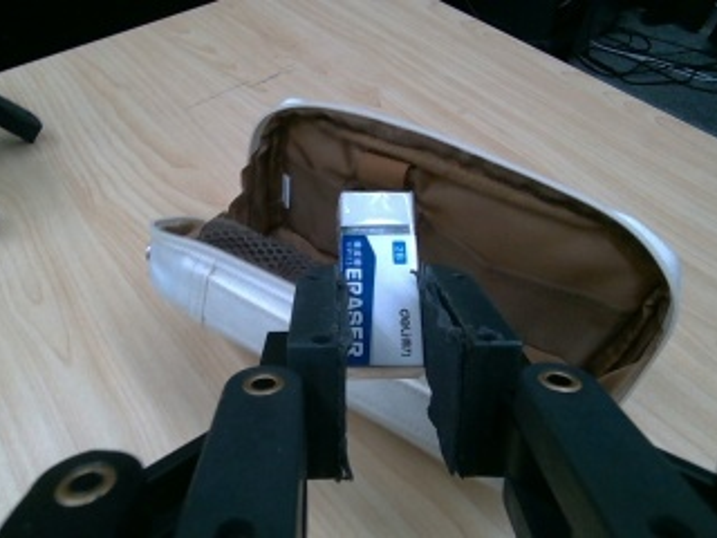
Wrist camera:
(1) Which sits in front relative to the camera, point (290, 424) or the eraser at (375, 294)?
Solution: Closer: point (290, 424)
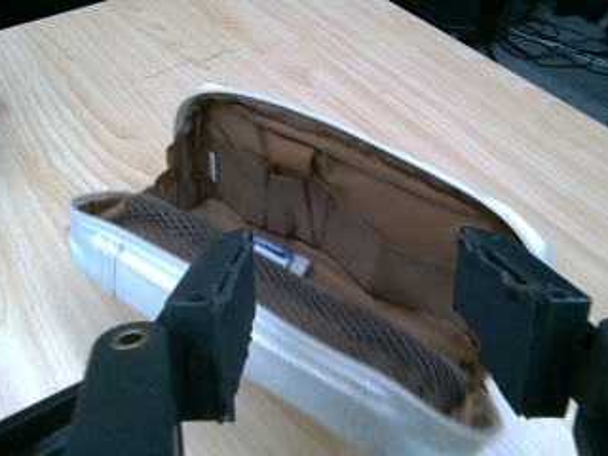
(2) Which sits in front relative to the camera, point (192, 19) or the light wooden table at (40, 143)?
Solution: Closer: the light wooden table at (40, 143)
